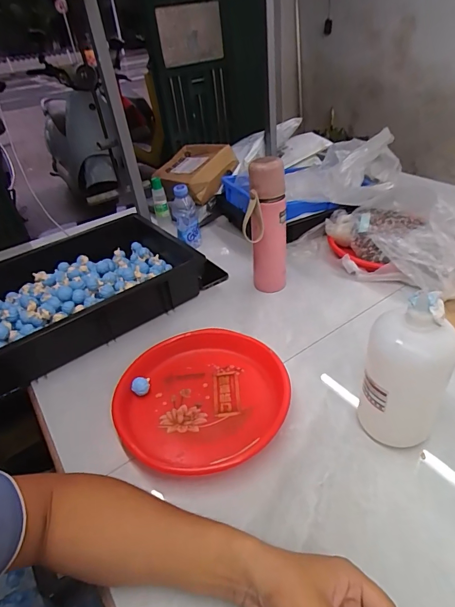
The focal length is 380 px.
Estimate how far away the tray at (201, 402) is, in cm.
57.3
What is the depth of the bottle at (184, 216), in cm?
94.2
